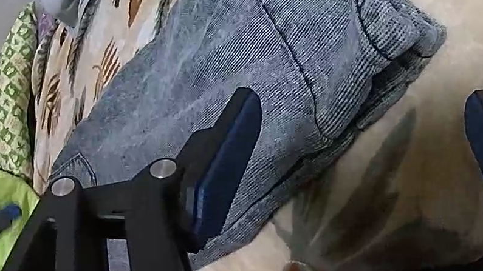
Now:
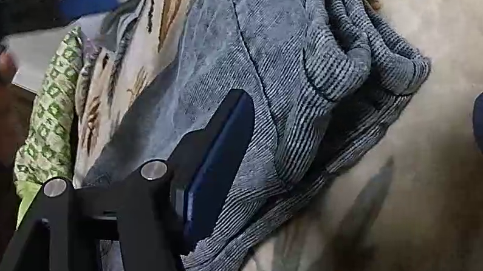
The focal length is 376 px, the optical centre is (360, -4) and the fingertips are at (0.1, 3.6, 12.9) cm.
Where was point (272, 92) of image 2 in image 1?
[304, 59]
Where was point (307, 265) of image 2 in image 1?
[329, 221]
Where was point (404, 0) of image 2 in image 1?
out of view
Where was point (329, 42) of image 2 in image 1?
[392, 11]
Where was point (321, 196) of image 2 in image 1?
[345, 152]
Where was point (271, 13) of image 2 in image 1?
out of view
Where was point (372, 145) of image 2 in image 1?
[395, 102]
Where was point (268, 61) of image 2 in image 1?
[298, 31]
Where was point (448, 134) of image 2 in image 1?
[461, 88]
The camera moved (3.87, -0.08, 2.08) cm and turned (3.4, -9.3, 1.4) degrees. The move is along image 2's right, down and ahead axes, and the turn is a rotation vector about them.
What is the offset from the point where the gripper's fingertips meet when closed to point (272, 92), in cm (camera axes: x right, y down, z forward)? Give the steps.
Match in image 1: (304, 59)
Lens distortion: small
Without the rotation = (304, 59) rotated by (-3.4, 9.3, -1.4) degrees = (367, 82)
Disparity in x = 367 - 272 = 95 px
Pixels from centre = 367 - 360 = 7 px
Depth = (focal length * move right - pixels from centre * move ahead) / disparity = (376 * 3.87 - 7 * 2.08) / 95 = (1455.12 - 14.56) / 95 = 1440.56 / 95 = 15.2 cm
Right of the camera ~ -3.7 cm
Down from the camera ~ 4.1 cm
From the fingertips = (right, down, depth) - fingertips = (-3.7, 4.1, 15.2) - (0.1, 3.6, 12.9) = (-3.8, 0.5, 2.3) cm
Is that point where the fingertips would close? no
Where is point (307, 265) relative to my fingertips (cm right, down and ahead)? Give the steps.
Match in image 1: (329, 221)
Lens distortion: too large to triangulate
Estimated depth ~ 14.1 cm
Right of the camera ~ -2.5 cm
Down from the camera ~ 12.6 cm
From the fingertips = (right, down, depth) - fingertips = (-2.5, 12.6, 14.1) - (0.1, 3.6, 12.9) = (-2.6, 9.0, 1.2) cm
Is that point where the fingertips would close? no
